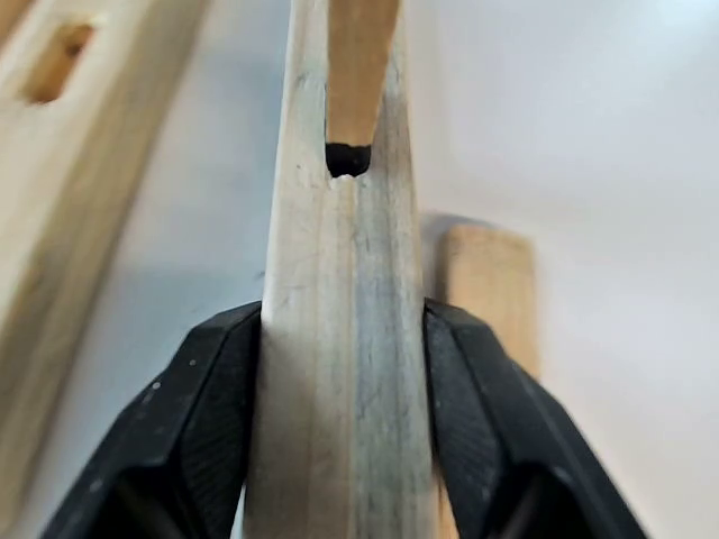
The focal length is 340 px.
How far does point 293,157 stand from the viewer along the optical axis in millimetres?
95

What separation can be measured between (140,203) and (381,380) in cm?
9.6

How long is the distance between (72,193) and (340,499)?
10.6 cm

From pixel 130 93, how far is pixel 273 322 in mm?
94

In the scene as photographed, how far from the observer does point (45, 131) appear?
97 millimetres

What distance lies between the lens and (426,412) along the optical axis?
77 millimetres

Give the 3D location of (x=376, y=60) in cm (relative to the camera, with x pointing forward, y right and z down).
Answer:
(6.5, 0.5, -4.4)

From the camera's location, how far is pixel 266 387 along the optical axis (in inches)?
3.03

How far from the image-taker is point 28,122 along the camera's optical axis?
9.8 cm

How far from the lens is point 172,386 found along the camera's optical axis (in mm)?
60

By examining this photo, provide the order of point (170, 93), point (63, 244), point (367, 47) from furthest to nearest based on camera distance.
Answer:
point (170, 93), point (63, 244), point (367, 47)

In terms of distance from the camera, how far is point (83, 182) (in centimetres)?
9.8

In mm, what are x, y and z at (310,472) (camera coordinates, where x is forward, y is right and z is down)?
(72, -9, 39)

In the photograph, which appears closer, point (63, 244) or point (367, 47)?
point (367, 47)

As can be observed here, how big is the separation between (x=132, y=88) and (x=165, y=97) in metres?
0.014

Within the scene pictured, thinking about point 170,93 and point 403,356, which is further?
point 170,93

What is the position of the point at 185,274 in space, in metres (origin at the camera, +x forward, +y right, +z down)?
(0.105, -0.051, -0.004)

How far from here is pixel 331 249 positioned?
8.8cm

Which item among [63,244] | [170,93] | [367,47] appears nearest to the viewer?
[367,47]

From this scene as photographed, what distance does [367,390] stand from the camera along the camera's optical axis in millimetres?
79

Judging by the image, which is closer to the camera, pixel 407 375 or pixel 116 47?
pixel 407 375

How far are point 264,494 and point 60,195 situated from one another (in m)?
0.093

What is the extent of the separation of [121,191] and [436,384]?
112 millimetres
